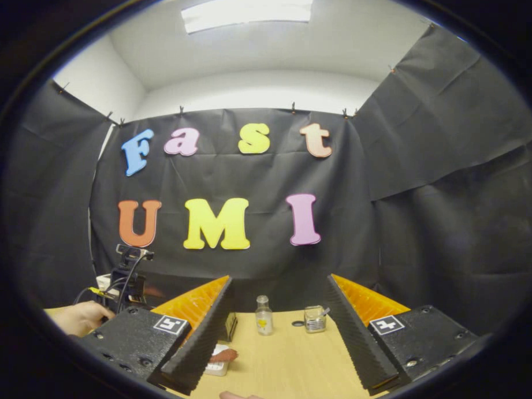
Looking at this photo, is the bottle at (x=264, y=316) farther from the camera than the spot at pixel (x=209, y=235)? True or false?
false
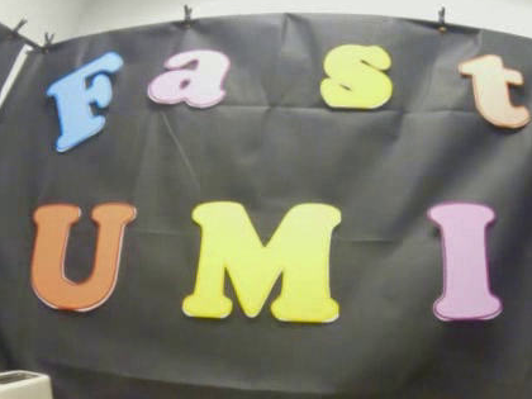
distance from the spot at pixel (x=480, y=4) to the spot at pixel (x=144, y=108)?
136.5 centimeters
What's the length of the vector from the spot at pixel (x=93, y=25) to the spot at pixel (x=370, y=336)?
191.9 centimeters
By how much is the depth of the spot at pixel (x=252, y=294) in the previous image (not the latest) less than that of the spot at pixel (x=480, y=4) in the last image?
49.7 centimeters
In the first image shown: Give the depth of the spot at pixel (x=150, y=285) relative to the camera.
80.7 centimeters
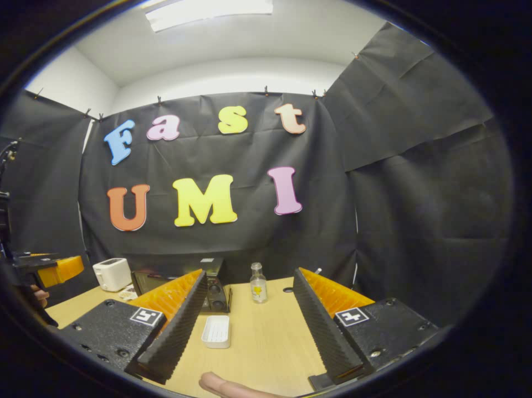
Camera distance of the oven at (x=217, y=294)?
49.0 centimeters
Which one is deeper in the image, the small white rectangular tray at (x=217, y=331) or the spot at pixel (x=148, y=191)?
the spot at pixel (x=148, y=191)
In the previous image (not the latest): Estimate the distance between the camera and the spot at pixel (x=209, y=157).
102.9 centimeters
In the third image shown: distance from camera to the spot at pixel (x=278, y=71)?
140.8 centimeters
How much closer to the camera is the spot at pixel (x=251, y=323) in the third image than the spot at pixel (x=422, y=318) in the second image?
35.3 centimeters
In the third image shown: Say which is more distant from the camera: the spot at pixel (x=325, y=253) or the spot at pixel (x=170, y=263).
the spot at pixel (x=325, y=253)
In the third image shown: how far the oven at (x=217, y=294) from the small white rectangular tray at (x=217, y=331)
15.2 centimeters
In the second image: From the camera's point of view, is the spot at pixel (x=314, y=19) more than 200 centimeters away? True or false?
false
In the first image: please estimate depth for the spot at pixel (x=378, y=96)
78.5 centimeters
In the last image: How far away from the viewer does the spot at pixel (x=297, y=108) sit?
111.5 centimeters
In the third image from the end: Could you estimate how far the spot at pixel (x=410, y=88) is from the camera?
52.6 centimeters
